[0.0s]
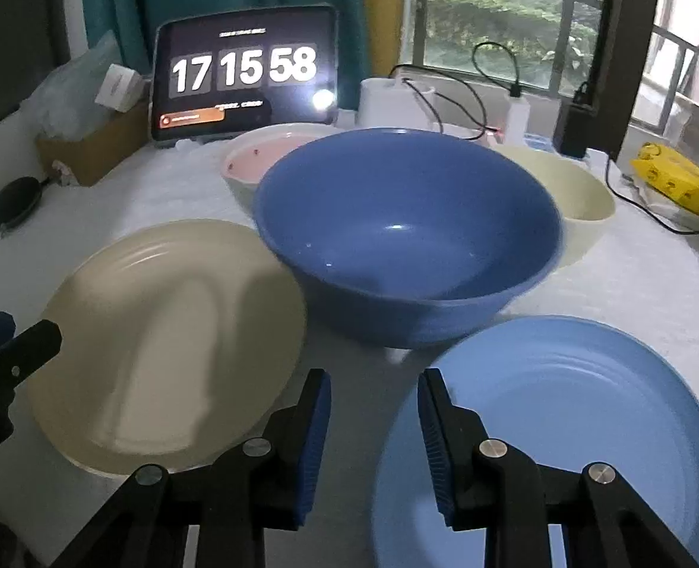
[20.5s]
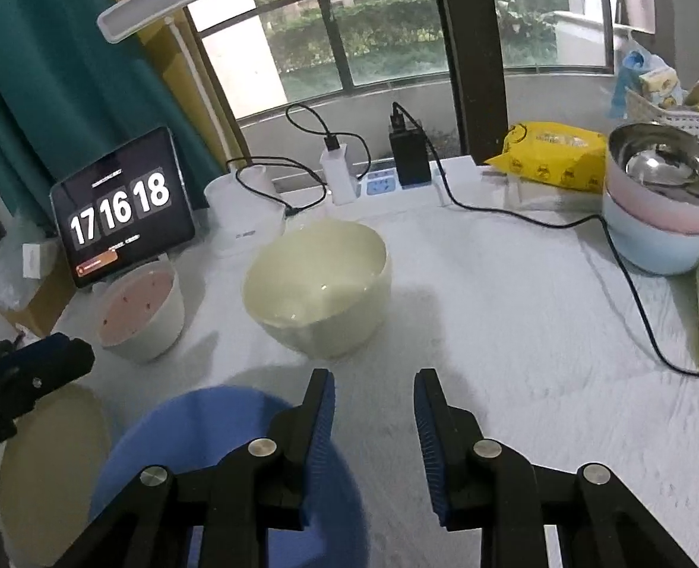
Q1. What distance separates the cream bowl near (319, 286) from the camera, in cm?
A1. 35.4

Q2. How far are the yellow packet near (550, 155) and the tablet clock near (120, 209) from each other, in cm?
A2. 56.4

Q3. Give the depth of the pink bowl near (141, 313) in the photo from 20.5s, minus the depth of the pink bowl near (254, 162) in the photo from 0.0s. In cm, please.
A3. 6.5

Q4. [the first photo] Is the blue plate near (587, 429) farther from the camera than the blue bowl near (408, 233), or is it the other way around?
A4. blue bowl

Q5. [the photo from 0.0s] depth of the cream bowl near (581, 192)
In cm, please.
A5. 26.6

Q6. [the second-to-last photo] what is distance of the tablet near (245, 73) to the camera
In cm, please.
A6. 39.2

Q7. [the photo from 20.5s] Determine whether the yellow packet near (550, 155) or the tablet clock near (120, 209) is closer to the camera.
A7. yellow packet

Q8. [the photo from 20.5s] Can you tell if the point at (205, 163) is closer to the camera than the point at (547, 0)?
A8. yes

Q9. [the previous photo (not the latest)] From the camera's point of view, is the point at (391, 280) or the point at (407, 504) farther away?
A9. point at (391, 280)

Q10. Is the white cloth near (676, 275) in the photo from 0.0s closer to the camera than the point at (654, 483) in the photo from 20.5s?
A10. no

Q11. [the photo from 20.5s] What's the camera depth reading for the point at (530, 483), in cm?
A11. 6.2

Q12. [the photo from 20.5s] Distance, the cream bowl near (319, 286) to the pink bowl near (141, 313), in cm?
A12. 22.3

